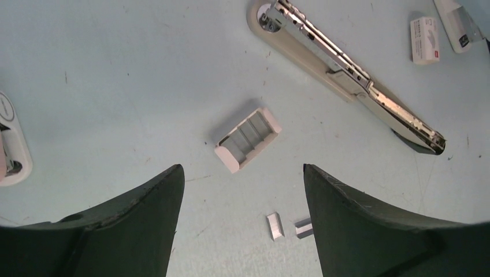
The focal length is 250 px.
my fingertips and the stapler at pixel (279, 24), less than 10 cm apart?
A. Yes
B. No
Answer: B
